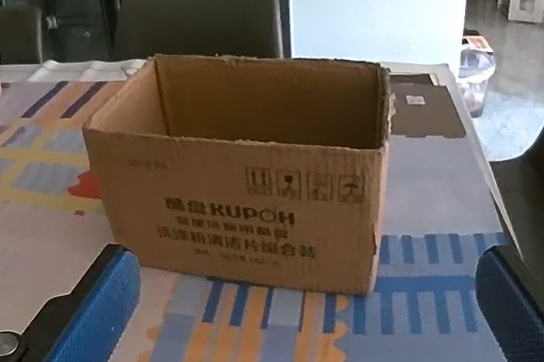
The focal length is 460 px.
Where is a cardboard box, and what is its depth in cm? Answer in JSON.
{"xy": [249, 191], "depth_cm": 32.6}
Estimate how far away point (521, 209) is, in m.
0.777
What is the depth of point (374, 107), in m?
0.438
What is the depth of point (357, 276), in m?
0.357
